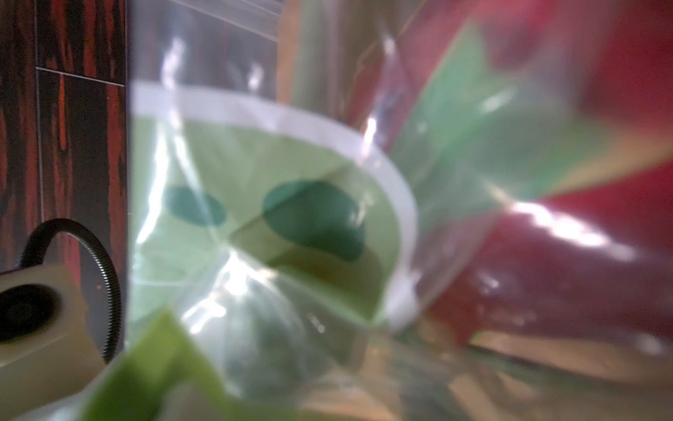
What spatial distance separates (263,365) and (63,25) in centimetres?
65.7

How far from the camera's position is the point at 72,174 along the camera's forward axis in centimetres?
43.3

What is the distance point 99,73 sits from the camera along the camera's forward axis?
43.8cm

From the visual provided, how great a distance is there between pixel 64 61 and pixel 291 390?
64.9 cm

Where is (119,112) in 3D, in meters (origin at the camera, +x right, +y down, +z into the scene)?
(-0.431, -0.175, 0.457)

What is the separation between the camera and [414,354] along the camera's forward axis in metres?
0.136

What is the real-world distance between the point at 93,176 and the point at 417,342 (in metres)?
0.618

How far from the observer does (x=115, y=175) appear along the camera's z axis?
46.2cm

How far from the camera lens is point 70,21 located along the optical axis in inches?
16.26

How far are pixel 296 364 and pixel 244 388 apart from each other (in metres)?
0.022

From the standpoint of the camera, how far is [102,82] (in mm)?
441

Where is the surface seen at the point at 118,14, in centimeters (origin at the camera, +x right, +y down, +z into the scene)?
(-41.9, -34.0, 44.2)

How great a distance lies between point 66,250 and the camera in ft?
1.436

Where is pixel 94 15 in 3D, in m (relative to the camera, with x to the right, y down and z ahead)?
(-0.448, -0.326, 0.427)

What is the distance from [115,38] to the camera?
1.459 ft

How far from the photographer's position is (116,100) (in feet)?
1.487

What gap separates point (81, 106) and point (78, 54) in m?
0.085
